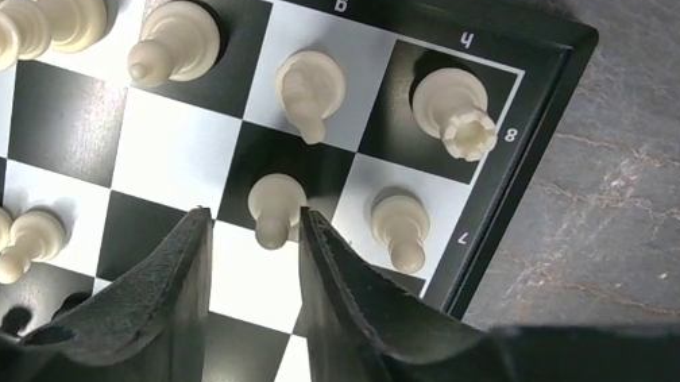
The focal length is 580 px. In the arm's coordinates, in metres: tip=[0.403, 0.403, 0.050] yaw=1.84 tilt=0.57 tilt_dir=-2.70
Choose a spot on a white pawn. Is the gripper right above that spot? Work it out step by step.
White pawn: pixel (275, 207)
Where the gripper would land: (254, 221)
Offset right in the picture ~ 0.005 m
Offset up in the picture ~ 0.002 m
Picture right, in the arm's axes = (cos(yaw), sin(yaw)) = (cos(1.84), sin(1.84)) = (-0.266, 0.964)
Picture up, in the arm's axes = (-sin(yaw), cos(yaw)) = (-0.964, -0.266)
Move = offset right * picture right + offset up * picture up = 0.005 * (-0.266, 0.964) + 0.002 * (-0.964, -0.266) = (-0.003, 0.004) m
Goal = tip + move = (0.403, 0.403) + (-0.003, 0.004) = (0.400, 0.407) m
Length of the move = sqrt((-0.003)**2 + 0.004**2) = 0.005 m
Lined up (within 0.02 m)? 0.005 < 0.02, so yes
